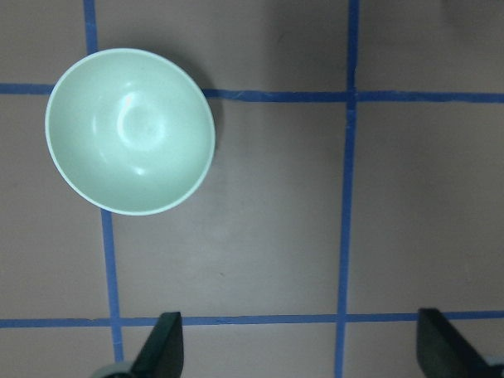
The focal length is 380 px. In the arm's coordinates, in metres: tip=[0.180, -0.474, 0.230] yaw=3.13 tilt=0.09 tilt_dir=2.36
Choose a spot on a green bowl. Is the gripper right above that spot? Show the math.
Green bowl: pixel (131, 133)
Spot straight below the gripper: (266, 197)
Error right in the picture ≈ -0.127 m
Error up in the picture ≈ 0.069 m
Picture right, in the arm's axes = (cos(yaw), sin(yaw)) = (cos(3.13), sin(3.13)) = (-1.000, 0.012)
Picture up, in the arm's axes = (-sin(yaw), cos(yaw)) = (-0.012, -1.000)
Move = error right × picture right + error up × picture up = -0.127 × (-1.000, 0.012) + 0.069 × (-0.012, -1.000) = (0.126, -0.071) m
Goal = tip + move = (0.180, -0.474) + (0.126, -0.071) = (0.306, -0.545) m
Distance to move = √(0.126² + (-0.071)²) = 0.145 m
Lined up (within 0.02 m)? 0.145 ≥ 0.02, so no
